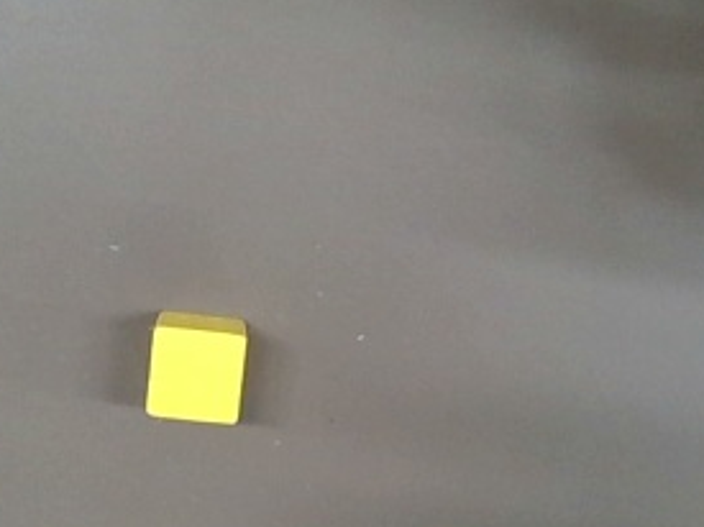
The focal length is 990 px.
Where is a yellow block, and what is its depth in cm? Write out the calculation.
Location: (200, 351)
Opposite edges: (192, 421), (202, 316)
Size in the image = √((202 − 192)² + (421 − 316)²) = 105 px
Physical size ≈ 5.6 cm
Distance from the camera = focal length × physical size / size in the image = 990 × 5.6 / 105 = 52.8 cm
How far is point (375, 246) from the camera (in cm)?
56.9
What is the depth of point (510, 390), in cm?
58.3
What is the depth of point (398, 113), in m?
0.559
